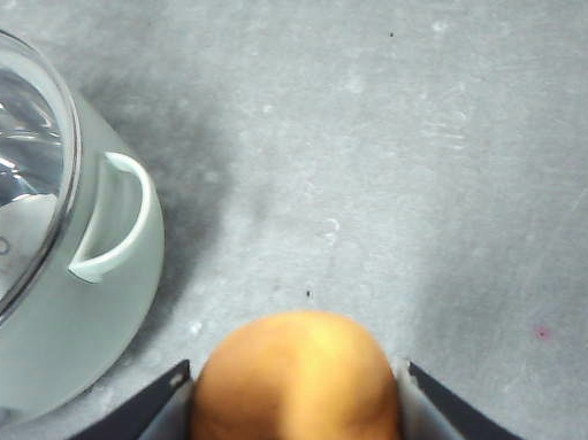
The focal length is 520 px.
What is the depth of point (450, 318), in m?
0.356
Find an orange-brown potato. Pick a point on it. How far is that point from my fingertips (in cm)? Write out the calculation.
Where the fingertips would meet: pixel (295, 374), depth: about 13.4 cm
Orange-brown potato: pixel (295, 422), depth: about 9.9 cm
Ahead = object depth - fingertip depth = 9.9 - 13.4 = -3.5 cm
Right of the fingertips: about 0.0 cm
Down from the fingertips: about 0.2 cm
Total distance = sqrt(ahead^2 + right^2 + down^2) = sqrt((-3.5)^2 + 0.0^2 + 0.2^2) = 3.5 cm
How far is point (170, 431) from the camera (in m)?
0.106
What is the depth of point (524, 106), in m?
0.400
